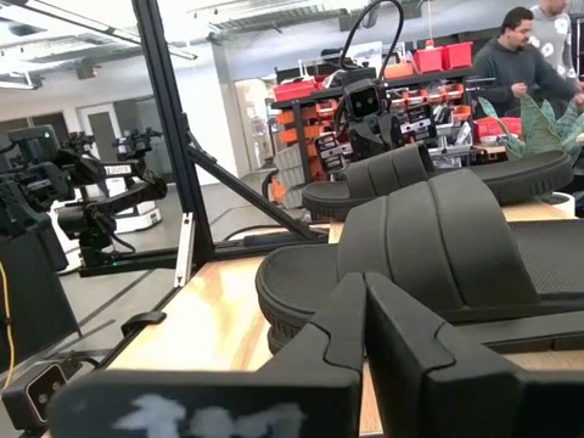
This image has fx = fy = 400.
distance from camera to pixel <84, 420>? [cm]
Roughly 3.7 centimeters.
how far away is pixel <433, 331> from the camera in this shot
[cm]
I'd say 6.8 centimeters.
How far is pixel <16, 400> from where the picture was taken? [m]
Close to 0.387 meters.
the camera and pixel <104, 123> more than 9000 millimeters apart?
no
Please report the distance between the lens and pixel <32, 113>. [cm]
464.7 centimeters, roughly.
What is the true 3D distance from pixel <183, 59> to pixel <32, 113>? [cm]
~178.9 centimeters
